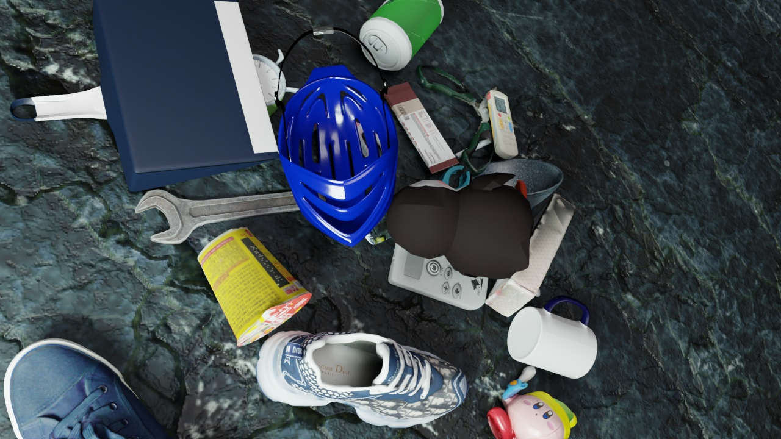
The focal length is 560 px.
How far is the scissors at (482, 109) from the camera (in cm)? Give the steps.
Edges: (421, 65), (477, 174)
Real size parallel to the image plane ≈ 19.9 cm
Apparent size = sqrt((477 - 421)^2 + (174 - 65)^2) = 123 px
Distance from the camera = focal length * real size / apparent size = 560 * 19.9 / 123 = 90.6 cm
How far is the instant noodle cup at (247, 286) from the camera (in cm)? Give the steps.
Edges: (218, 235), (279, 325)
Real size parallel to the image plane ≈ 12.7 cm
Apparent size = sqrt((279 - 218)^2 + (325 - 235)^2) = 109 px
Distance from the camera = focal length * real size / apparent size = 560 * 12.7 / 109 = 65.2 cm
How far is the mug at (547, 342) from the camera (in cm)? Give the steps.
Edges: (506, 338), (596, 338)
Real size parallel to the image plane ≈ 12.8 cm
Apparent size = 596 - 506 = 90 px
Distance from the camera = focal length * real size / apparent size = 560 * 12.8 / 90 = 79.6 cm
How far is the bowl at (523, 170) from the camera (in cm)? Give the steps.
Edges: (492, 162), (546, 199)
Real size parallel to the image plane ≈ 10.1 cm
Apparent size = sqrt((546 - 492)^2 + (199 - 162)^2) = 65 px
Distance from the camera = focal length * real size / apparent size = 560 * 10.1 / 65 = 87.0 cm
